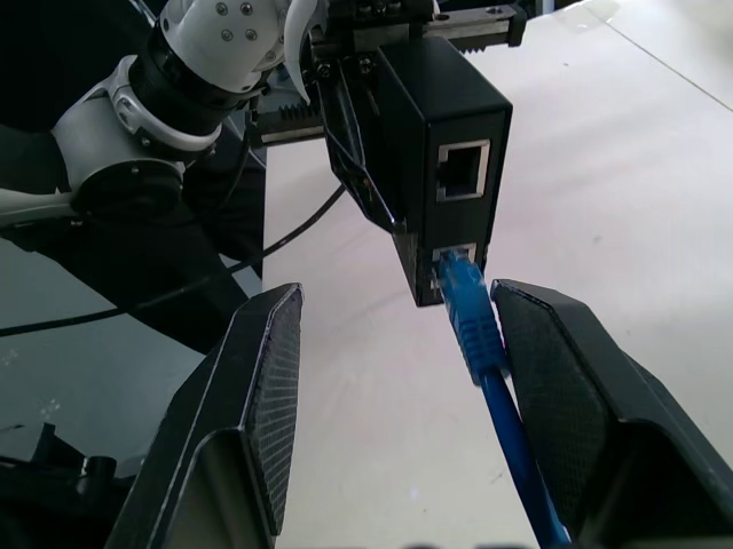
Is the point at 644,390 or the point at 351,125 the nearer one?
the point at 644,390

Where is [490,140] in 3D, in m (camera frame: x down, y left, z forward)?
(-0.030, -0.029, 0.102)

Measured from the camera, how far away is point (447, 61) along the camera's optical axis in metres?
0.113

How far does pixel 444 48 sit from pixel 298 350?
0.280 feet

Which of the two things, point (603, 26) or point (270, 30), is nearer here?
point (270, 30)

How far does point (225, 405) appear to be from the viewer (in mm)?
61

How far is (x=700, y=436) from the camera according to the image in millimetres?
58

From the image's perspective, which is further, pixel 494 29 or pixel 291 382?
pixel 494 29

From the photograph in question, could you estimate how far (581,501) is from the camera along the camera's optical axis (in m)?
0.065

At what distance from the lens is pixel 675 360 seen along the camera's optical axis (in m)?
0.225

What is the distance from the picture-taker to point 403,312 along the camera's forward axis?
309 mm

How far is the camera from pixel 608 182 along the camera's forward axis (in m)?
0.318

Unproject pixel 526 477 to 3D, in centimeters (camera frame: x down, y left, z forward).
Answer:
(3.6, -2.9, 7.9)

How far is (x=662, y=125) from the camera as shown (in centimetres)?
33.6

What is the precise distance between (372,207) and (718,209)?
0.256 m

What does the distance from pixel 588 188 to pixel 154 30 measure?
0.947 ft

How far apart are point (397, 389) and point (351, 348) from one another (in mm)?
48
